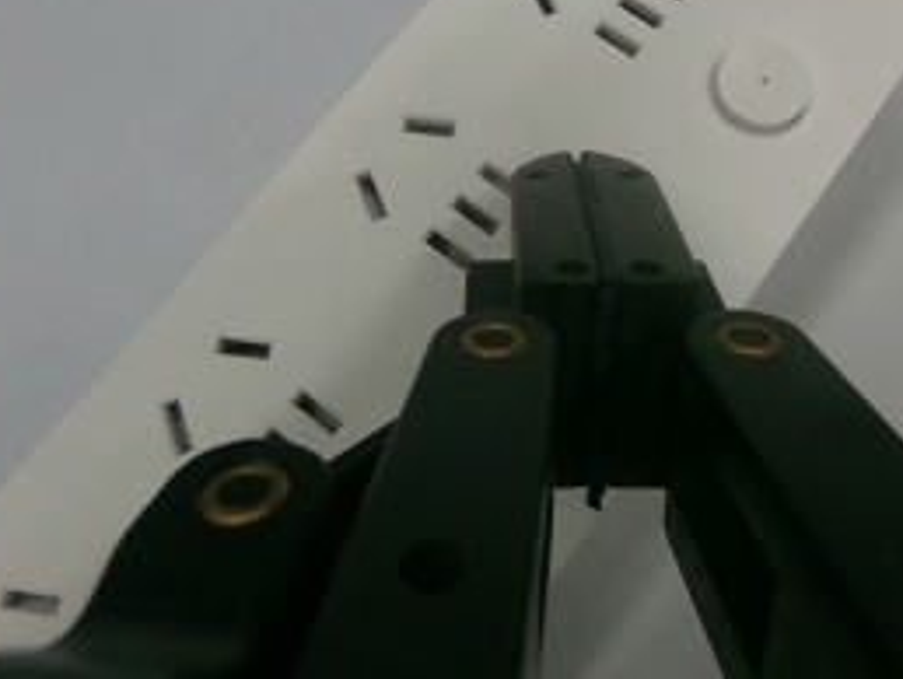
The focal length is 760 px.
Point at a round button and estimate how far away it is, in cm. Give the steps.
Pixel: (761, 85)
Edge pixels: (715, 85), (810, 85)
Size in pixels = 810 − 715 = 95 px
Physical size ≈ 1.4 cm
Depth = focal length × physical size / size in pixels = 760 × 1.4 / 95 = 11.2 cm
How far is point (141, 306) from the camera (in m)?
0.14
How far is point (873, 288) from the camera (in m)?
0.14
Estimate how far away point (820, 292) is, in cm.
13.7
